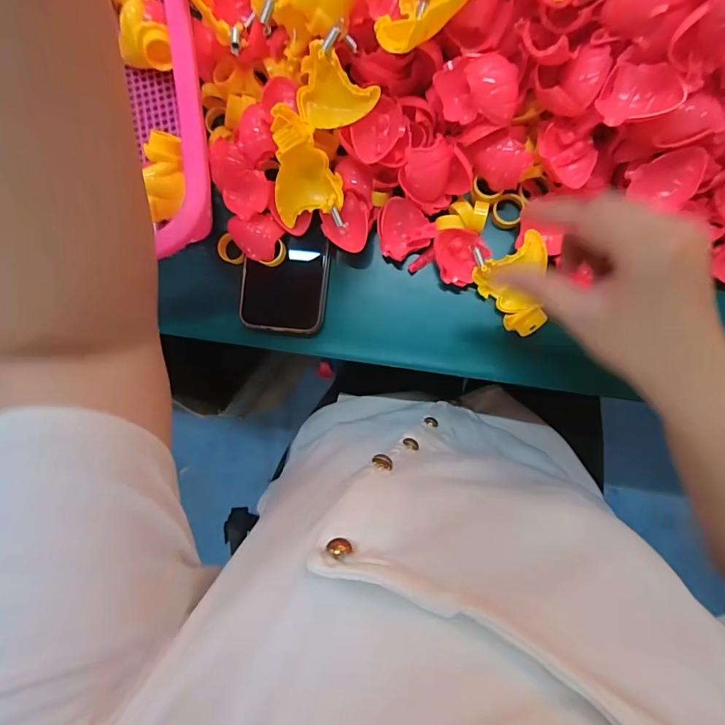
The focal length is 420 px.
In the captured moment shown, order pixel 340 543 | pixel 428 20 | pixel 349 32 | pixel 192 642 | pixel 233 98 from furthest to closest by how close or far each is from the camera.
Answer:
pixel 233 98 → pixel 349 32 → pixel 428 20 → pixel 340 543 → pixel 192 642

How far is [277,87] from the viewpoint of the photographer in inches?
13.07

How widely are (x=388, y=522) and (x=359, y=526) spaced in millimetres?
15

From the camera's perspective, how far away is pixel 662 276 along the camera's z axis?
0.20 m

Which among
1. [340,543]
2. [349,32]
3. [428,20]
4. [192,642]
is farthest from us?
[349,32]

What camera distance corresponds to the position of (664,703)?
0.525ft

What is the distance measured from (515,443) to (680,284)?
0.28 metres

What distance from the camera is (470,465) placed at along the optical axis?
0.32 m

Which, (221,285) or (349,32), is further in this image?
(221,285)

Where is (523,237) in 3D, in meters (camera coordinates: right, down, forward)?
(0.127, -0.098, 0.330)

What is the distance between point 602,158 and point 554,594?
295 millimetres

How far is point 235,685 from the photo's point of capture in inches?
6.12

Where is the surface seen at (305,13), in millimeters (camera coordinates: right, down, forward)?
(-39, -238, 286)

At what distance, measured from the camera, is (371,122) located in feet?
1.03

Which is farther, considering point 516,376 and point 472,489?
point 516,376

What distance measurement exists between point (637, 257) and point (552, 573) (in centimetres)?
16.5

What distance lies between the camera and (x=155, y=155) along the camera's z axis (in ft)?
1.11

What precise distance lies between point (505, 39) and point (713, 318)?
0.22 m

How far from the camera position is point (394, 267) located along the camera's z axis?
0.37 meters

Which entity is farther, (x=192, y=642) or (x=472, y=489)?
(x=472, y=489)

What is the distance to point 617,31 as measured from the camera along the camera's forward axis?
26.0 cm

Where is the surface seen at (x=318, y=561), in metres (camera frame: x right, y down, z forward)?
(-0.021, 0.095, 0.200)

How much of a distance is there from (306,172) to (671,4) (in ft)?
0.79
